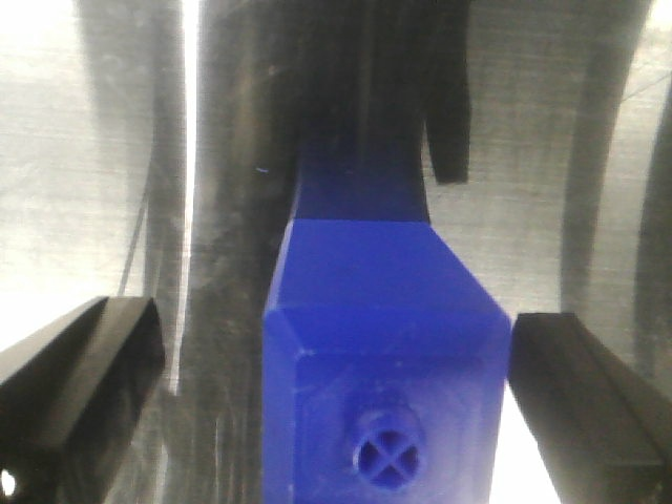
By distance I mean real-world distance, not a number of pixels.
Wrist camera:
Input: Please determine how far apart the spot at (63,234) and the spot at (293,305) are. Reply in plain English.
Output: approx 4.1 inches
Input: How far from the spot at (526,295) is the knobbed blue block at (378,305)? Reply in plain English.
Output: Just about 3.5 inches.
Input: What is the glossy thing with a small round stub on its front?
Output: A blue plastic block
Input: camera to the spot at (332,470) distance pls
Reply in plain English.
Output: That's 3.6 inches.
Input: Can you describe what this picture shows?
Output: A blue plastic block sits between two dark gripper fingers on a shiny, brushed metal surface that reflects it.
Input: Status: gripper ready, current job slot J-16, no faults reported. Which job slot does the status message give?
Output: Job slot J-16
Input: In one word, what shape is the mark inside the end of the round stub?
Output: Cross
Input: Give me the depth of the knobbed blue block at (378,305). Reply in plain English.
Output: Looks like 3.7 inches.
